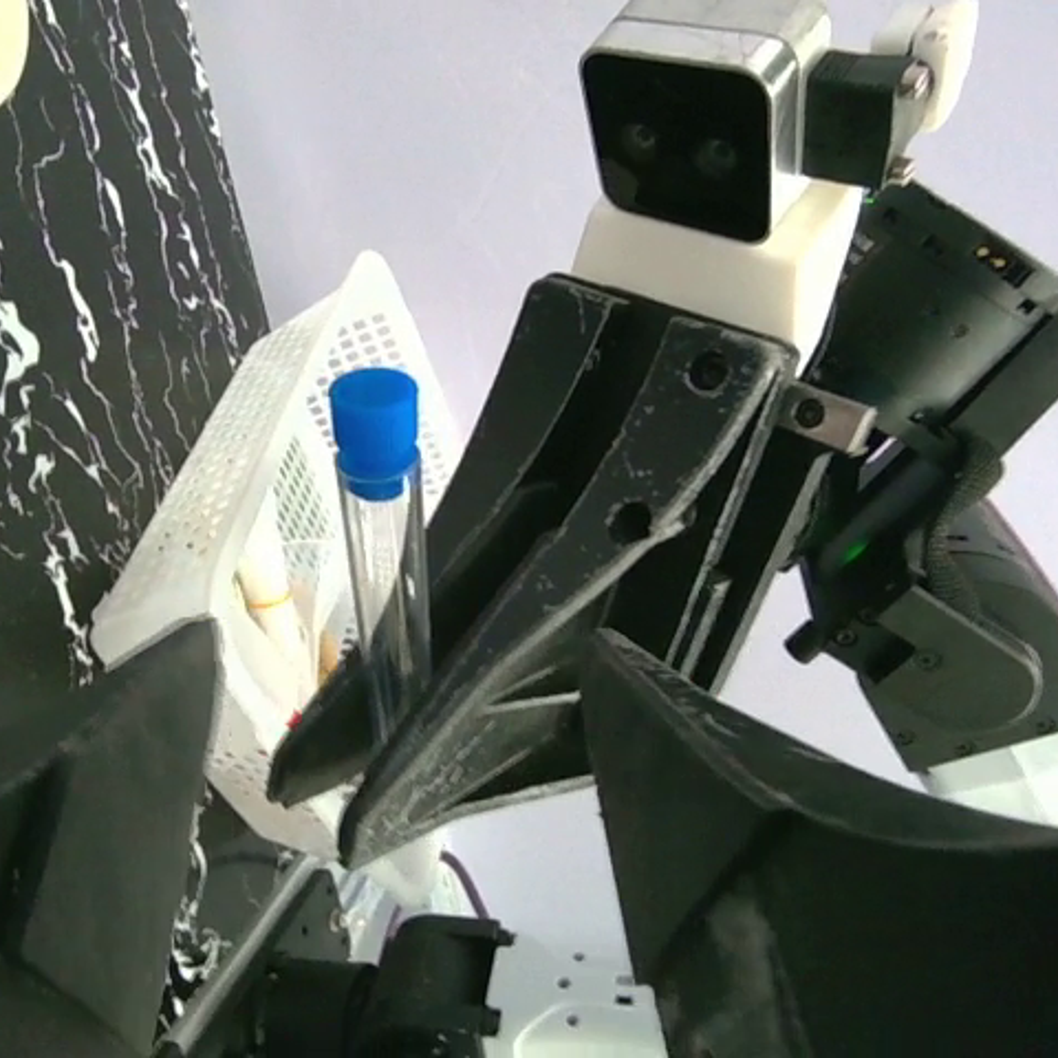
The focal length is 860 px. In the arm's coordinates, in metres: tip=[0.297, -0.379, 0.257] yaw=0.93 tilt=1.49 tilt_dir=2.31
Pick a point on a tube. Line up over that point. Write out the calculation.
Tube: at (382, 563)
Spot straight below the gripper: (399, 648)
Offset right in the image ≈ -0.020 m
Offset up in the image ≈ 0.006 m
Image right, in the arm's axes = (cos(yaw), sin(yaw)) = (cos(0.93), sin(0.93)) = (0.598, 0.802)
Image up, in the arm's axes = (-sin(yaw), cos(yaw)) = (-0.802, 0.598)
Move = offset right × image right + offset up × image up = -0.020 × (0.598, 0.802) + 0.006 × (-0.802, 0.598) = (-0.017, -0.012) m
Target = tip + move = (0.297, -0.379) + (-0.017, -0.012) = (0.280, -0.391) m
Distance to move = √((-0.017)² + (-0.012)²) = 0.021 m
Lined up before the move (within 0.02 m)? 0.021 ≥ 0.02, so no
